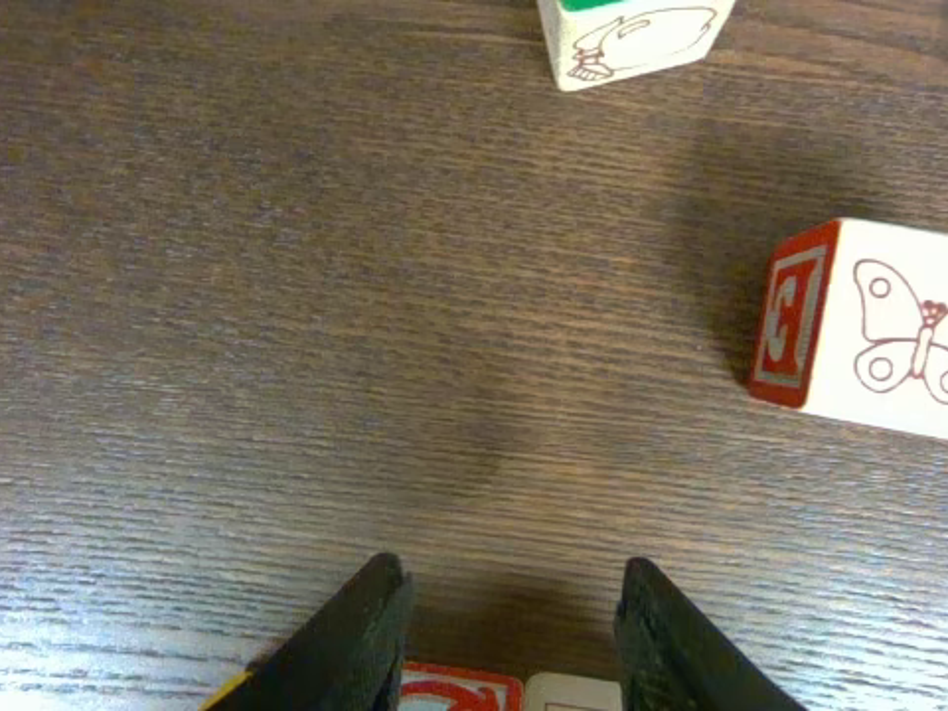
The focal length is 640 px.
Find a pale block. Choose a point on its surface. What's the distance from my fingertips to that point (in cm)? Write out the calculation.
Where the fingertips would meet: pixel (506, 588), depth ≈ 9.5 cm
Pale block: pixel (901, 307), depth ≈ 9.7 cm
Forward = object depth − fingertip depth = 9.7 − 9.5 = 0.2 cm
Right of the fingertips ≈ 6.0 cm
Down from the fingertips ≈ -4.2 cm
Distance = √(forward² + right² + down²) = √(0.2² + 6.0² + (-4.2)²) = 7.3 cm
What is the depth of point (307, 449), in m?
0.133
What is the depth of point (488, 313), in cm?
13.1
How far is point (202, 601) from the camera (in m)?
0.135
